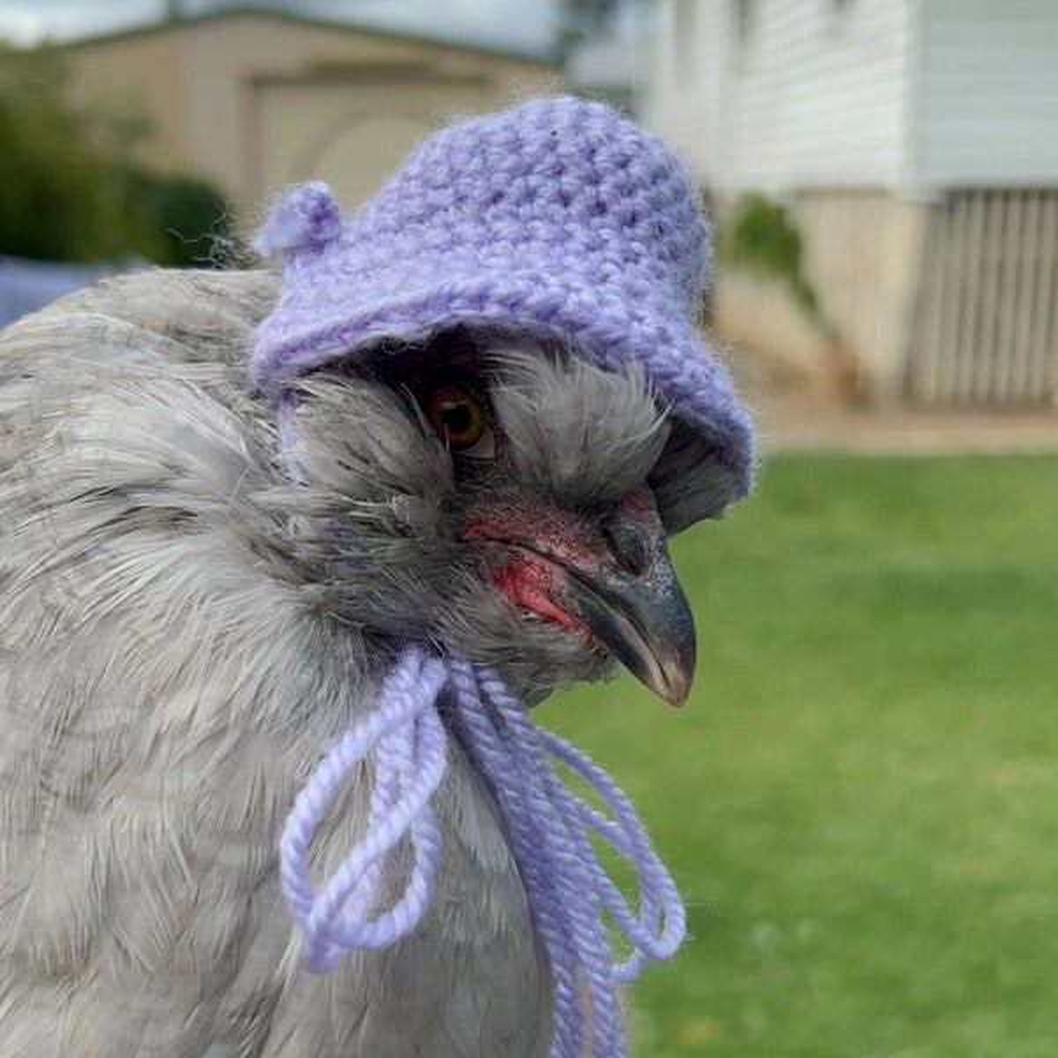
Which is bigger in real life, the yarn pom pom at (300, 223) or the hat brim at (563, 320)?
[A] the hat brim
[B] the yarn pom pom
[A] the hat brim
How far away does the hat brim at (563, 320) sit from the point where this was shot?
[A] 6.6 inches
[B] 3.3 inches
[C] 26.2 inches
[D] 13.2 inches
[D] 13.2 inches
